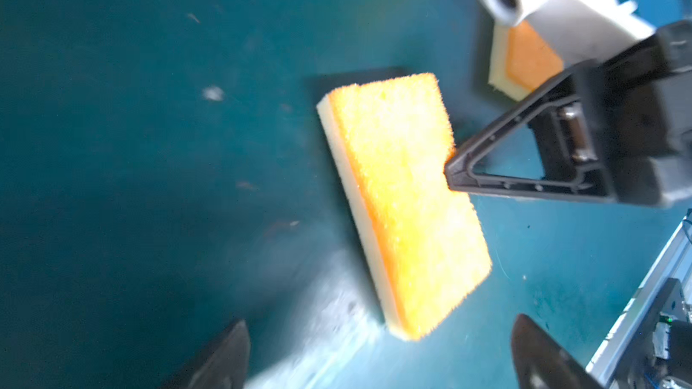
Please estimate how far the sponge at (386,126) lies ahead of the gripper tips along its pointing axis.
7.6 centimeters
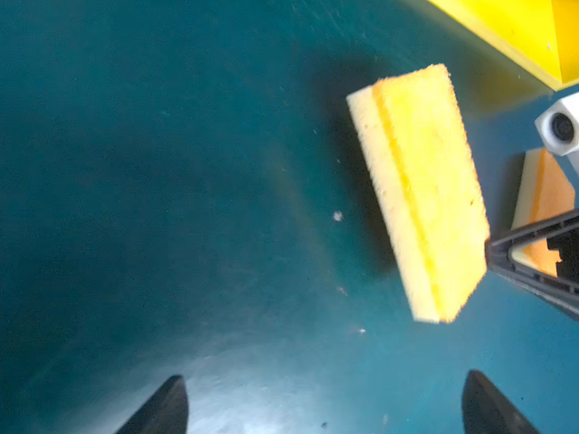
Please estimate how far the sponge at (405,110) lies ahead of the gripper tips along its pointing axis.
10.9 centimeters
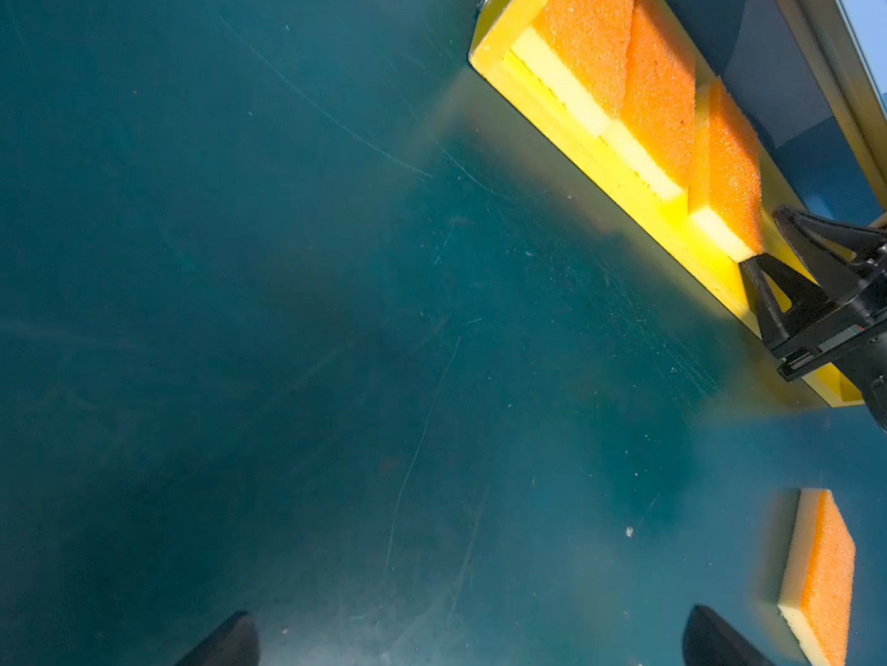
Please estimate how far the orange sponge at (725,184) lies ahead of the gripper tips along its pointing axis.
24.9 centimeters
